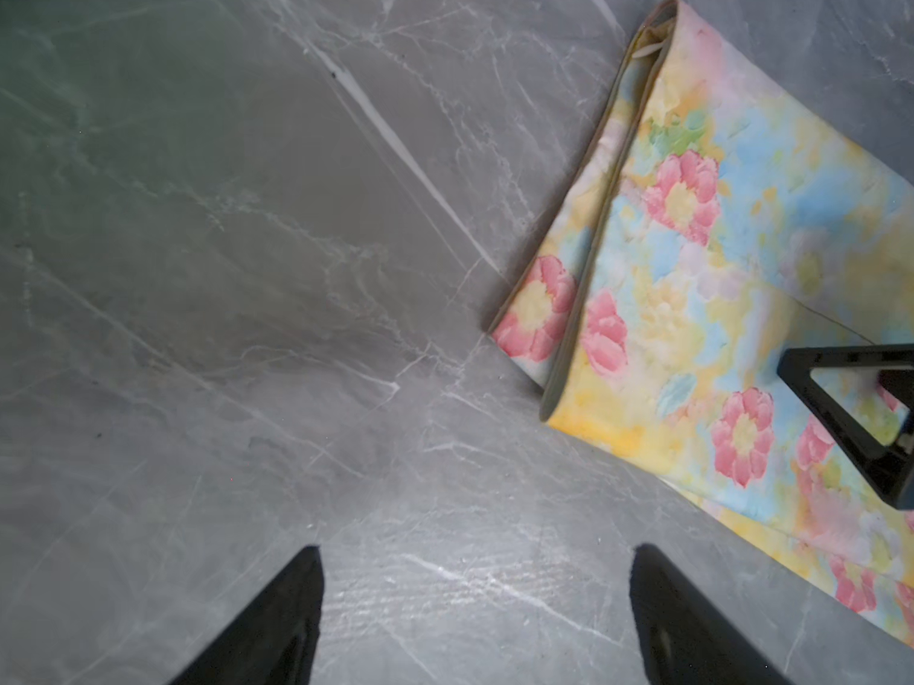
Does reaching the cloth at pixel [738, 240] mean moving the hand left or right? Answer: Right
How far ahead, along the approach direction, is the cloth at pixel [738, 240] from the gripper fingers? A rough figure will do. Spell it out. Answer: One hundred fifty-two millimetres
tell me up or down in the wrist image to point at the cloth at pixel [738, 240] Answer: Up
